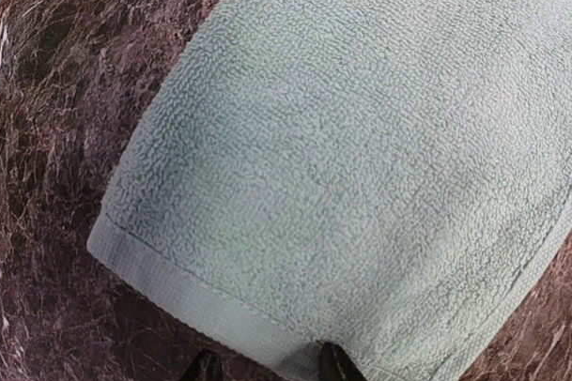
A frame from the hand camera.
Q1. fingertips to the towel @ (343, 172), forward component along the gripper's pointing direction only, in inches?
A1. 0.7 inches

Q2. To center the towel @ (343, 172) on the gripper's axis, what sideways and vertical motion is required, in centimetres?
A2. right: 1.9 centimetres, then up: 5.7 centimetres

